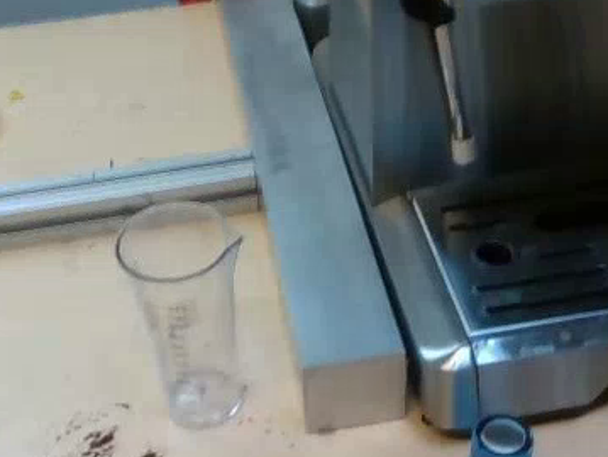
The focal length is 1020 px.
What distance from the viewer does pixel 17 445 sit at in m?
0.52

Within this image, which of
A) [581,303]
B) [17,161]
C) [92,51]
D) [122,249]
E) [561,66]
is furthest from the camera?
[92,51]

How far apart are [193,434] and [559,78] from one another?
262 millimetres

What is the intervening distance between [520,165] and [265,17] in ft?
0.80

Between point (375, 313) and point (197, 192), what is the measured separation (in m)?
0.18

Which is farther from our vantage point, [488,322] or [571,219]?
[571,219]

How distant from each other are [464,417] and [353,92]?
0.651 feet

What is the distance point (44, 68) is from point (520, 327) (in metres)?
0.46

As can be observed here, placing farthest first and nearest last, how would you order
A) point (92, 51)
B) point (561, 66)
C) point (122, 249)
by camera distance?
point (92, 51) → point (561, 66) → point (122, 249)

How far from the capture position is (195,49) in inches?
31.36

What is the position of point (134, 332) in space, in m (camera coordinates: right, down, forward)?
(-0.095, 0.058, 0.573)

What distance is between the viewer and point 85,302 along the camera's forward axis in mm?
594

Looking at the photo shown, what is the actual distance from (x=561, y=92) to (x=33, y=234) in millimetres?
322

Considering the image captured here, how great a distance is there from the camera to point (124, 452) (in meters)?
0.51

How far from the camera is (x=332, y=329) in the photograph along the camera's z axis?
496mm

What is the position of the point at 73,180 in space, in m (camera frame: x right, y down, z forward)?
(-0.142, -0.030, 0.638)

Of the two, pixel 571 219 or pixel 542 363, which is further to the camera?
pixel 571 219

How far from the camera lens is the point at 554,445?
50.0 cm

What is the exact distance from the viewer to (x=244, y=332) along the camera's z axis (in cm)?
56.8

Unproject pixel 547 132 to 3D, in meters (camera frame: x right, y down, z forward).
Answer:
(0.131, -0.051, 0.561)

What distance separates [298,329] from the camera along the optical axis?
1.632 feet

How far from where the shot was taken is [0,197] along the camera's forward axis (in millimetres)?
629

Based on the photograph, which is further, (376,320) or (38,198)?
(38,198)
